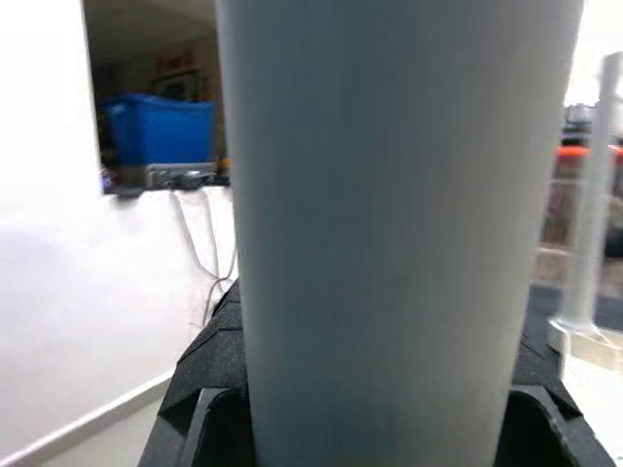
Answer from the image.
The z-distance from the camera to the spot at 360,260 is 5.0 centimeters.
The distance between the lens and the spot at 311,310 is 5.4 centimeters.
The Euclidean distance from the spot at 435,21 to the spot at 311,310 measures 3.8 centimeters.
